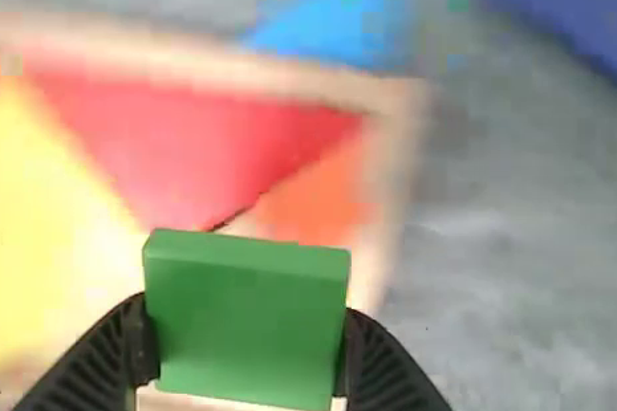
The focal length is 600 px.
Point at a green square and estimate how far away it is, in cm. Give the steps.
Position in the image: (246, 310)
Edge pixels: (148, 307), (341, 332)
Span in pixels = sqrt((341 - 148)^2 + (332 - 307)^2) = 195 px
Actual span ≈ 3.8 cm
Distance from the camera = focal length * actual span / span in pixels = 600 * 3.8 / 195 = 11.7 cm
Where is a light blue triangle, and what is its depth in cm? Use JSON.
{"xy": [352, 21], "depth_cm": 15.6}
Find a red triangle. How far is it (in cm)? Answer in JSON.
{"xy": [190, 157], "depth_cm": 16.0}
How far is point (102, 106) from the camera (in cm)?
15.8
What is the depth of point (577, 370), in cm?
17.6
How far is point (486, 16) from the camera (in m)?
0.15
